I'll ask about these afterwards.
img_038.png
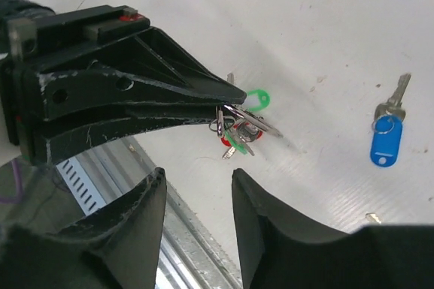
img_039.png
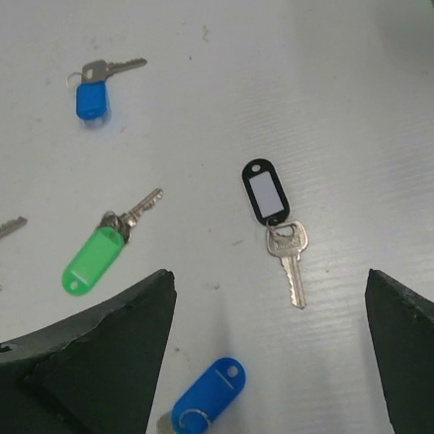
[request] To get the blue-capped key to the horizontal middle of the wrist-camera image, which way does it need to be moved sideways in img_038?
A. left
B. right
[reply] A.
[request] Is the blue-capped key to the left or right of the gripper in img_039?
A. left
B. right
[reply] A.
